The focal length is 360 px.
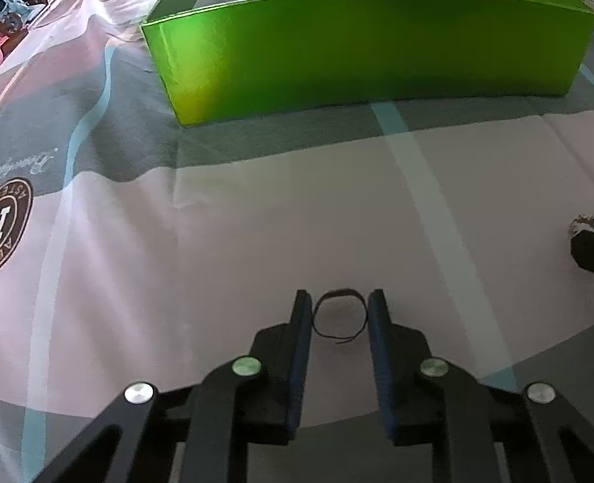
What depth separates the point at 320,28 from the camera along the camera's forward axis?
0.498 ft

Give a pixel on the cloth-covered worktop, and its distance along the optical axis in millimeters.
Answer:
(118,248), 161 millimeters

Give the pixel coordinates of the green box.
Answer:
[366,51]

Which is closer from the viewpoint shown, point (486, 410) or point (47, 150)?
point (486, 410)

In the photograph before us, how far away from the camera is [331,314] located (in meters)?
0.136

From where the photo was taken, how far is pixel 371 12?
144 millimetres

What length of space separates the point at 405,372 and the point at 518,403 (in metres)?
0.030

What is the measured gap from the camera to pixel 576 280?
0.126 metres

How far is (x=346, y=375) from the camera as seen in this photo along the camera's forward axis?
0.123 m

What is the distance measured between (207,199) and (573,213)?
0.190m

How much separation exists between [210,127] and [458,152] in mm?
143

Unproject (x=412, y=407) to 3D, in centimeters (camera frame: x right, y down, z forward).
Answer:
(2.5, 3.8, 7.0)

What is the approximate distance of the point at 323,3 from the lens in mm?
139

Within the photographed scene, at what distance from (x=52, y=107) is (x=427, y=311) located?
33.0 cm

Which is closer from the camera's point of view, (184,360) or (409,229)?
(184,360)

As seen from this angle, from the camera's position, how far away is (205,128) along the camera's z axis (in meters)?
0.199

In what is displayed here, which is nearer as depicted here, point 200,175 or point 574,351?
point 574,351

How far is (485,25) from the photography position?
147 millimetres

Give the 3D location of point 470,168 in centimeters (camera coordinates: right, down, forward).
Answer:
(9.0, -3.7, 16.5)

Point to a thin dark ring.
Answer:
(339, 320)
